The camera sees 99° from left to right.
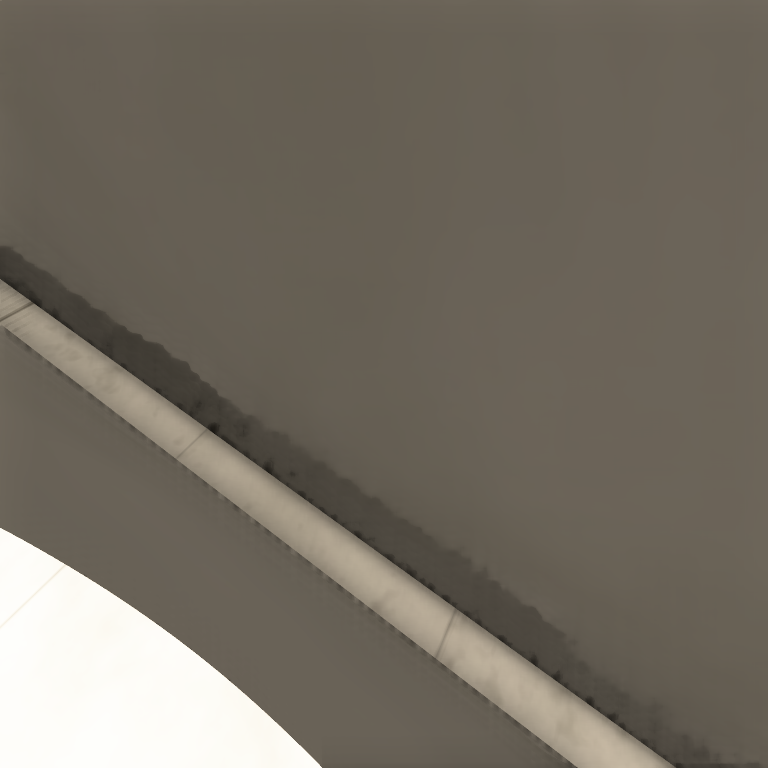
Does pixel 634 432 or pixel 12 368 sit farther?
pixel 634 432

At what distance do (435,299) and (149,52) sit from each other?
0.348ft

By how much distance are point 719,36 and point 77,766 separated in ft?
2.710

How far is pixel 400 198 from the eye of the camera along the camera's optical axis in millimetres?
82

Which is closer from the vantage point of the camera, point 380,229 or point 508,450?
point 380,229

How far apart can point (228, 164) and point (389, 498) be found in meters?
0.261

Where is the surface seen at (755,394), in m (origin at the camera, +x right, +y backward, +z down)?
(0.079, -0.070, 0.002)

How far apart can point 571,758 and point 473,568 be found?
0.480 meters

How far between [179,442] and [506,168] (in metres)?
0.779

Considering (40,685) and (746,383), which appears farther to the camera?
(40,685)

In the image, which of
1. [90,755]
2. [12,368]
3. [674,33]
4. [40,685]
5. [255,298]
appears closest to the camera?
[674,33]

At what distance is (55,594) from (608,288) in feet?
2.714

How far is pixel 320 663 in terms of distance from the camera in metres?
0.026

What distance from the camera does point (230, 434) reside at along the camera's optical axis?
56.6 centimetres

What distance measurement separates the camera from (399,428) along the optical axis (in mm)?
178

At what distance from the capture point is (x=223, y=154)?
104mm

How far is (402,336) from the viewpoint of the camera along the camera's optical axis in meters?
0.120

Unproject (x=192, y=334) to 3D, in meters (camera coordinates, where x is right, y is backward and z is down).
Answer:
(-0.155, -0.264, -0.040)

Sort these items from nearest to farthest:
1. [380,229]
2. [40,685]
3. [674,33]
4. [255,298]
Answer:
[674,33] → [380,229] → [255,298] → [40,685]

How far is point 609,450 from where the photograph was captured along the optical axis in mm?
105

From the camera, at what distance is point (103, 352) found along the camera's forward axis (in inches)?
29.47

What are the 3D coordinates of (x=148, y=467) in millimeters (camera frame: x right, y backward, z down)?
(-55, -77, 20)

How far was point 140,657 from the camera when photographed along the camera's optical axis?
0.504 m
